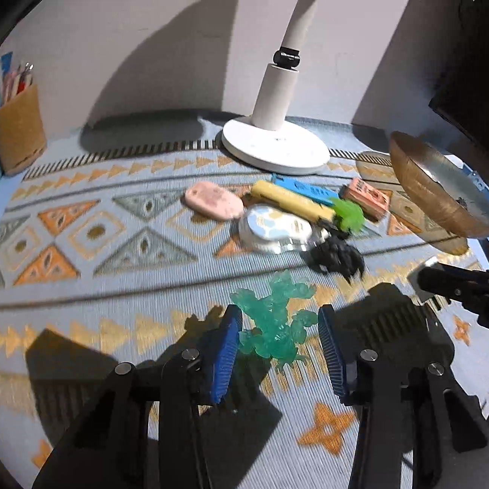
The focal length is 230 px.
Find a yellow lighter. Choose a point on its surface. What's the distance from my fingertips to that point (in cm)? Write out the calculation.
Where the fingertips would meet: at (277, 311), depth ≈ 13.1 cm
Yellow lighter: at (304, 207), depth ≈ 20.2 cm
Forward = object depth − fingertip depth = 20.2 − 13.1 = 7.1 cm
Right of the fingertips ≈ 2.4 cm
Down from the fingertips ≈ -7.3 cm
Distance = √(forward² + right² + down²) = √(7.1² + 2.4² + (-7.3)²) = 10.5 cm
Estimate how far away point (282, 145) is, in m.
0.288
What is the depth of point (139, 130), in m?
0.263
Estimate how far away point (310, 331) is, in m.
0.156
